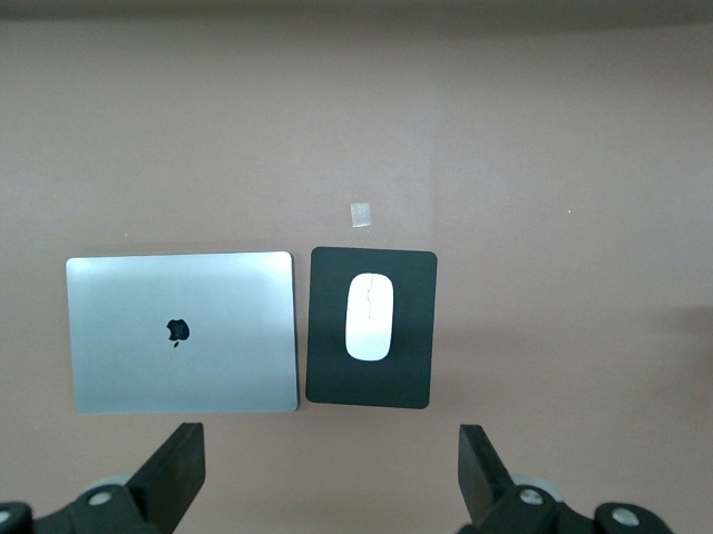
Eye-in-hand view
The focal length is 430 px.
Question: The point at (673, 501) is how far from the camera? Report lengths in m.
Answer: around 0.560 meters

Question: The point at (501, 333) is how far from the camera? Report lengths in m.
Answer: around 0.559 meters

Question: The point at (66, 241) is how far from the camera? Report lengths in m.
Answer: around 0.578 meters

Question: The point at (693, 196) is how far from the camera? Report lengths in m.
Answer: around 0.539 meters

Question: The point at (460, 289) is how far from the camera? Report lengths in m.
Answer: around 0.558 meters

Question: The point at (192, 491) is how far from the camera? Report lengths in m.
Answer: around 0.140 meters

